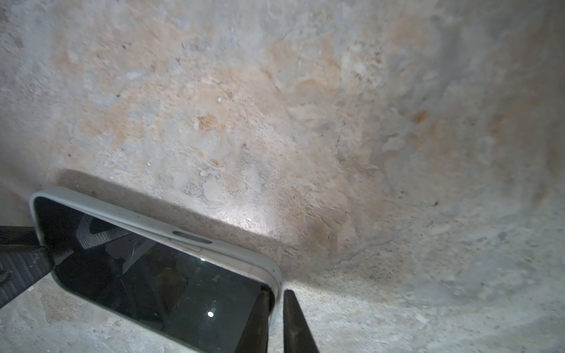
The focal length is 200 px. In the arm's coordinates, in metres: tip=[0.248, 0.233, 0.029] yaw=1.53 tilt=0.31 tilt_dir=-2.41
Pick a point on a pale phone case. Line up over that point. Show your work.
Pale phone case: pixel (138, 218)
Where the gripper would land: (272, 294)
Offset right in the picture ≈ -0.076 m
Offset up in the picture ≈ 0.032 m
Picture right, in the arm's axes = (cos(yaw), sin(yaw)) = (cos(1.53), sin(1.53)) = (0.041, 0.999)
Picture up, in the arm's axes = (-sin(yaw), cos(yaw)) = (-0.999, 0.041)
Move = offset right · picture right + offset up · picture up = -0.076 · (0.041, 0.999) + 0.032 · (-0.999, 0.041) = (-0.035, -0.075) m
Goal = tip + move = (0.248, 0.233) + (-0.035, -0.075) = (0.213, 0.158) m
Distance to move = √((-0.035)² + (-0.075)²) = 0.083 m
Lined up before the move (within 0.02 m)? 0.083 ≥ 0.02, so no
